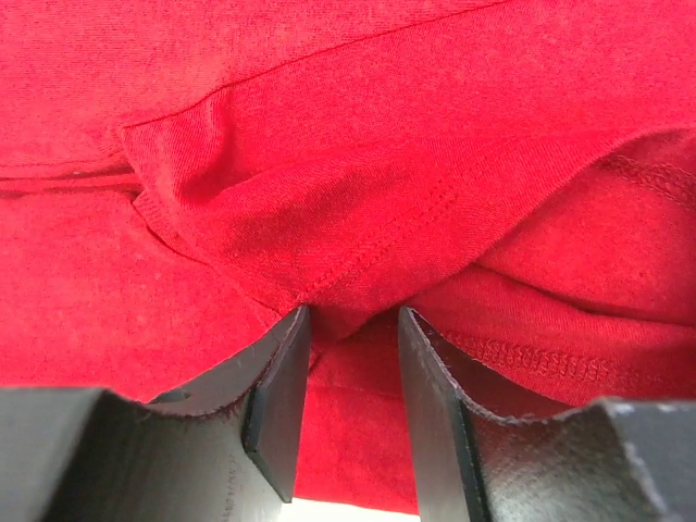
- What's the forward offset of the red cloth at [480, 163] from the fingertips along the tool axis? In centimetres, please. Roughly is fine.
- 2 centimetres in the pointing direction.
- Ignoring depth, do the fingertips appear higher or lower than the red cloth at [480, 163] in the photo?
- In the photo, the fingertips appear lower than the red cloth at [480, 163].
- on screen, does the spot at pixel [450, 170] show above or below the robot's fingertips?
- The spot at pixel [450, 170] appears above the robot's fingertips in the 2D image.
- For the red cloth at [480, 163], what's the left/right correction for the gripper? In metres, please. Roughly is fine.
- Approximately 0.04 metres right.
